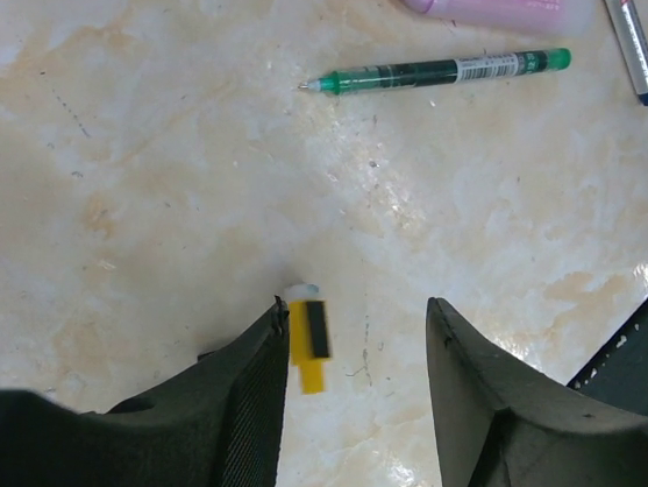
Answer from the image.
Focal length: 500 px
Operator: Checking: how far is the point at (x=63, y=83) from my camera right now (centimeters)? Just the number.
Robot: 17.3
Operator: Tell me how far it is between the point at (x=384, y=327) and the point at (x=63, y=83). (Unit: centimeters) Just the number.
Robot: 15.1
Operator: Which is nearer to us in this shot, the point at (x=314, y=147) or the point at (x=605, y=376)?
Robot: point at (x=314, y=147)
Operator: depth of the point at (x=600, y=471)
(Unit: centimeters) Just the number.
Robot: 4.3
